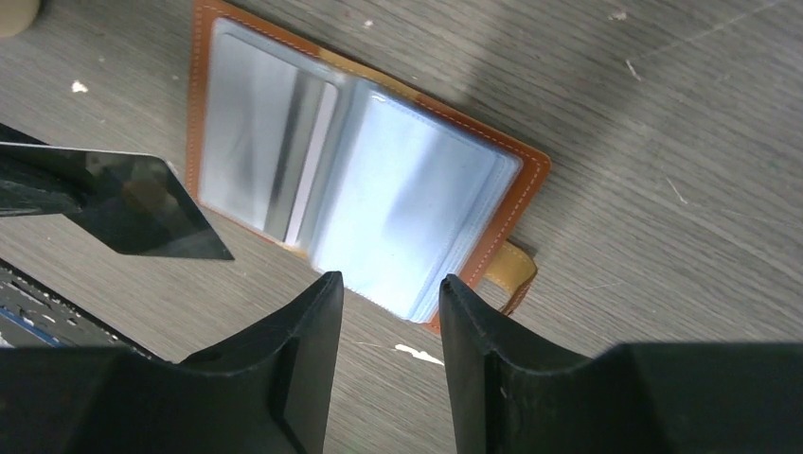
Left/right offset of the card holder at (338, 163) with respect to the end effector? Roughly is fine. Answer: Approximately 0.02 m to the left.
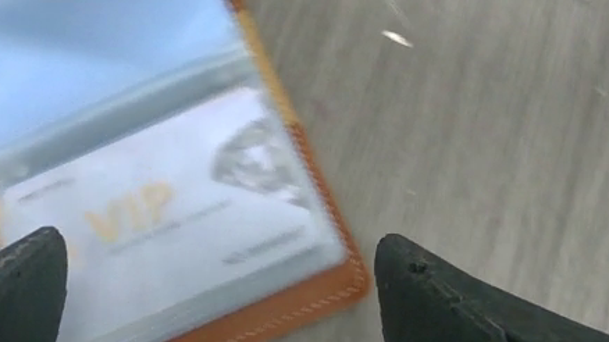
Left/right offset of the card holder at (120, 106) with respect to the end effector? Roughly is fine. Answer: Approximately 0.03 m to the left.
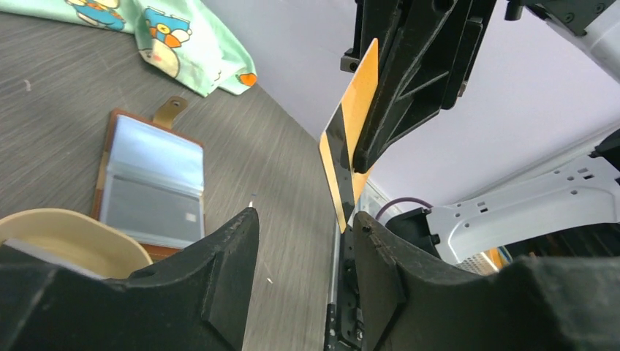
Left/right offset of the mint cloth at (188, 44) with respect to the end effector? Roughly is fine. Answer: Approximately 0.16 m to the left.
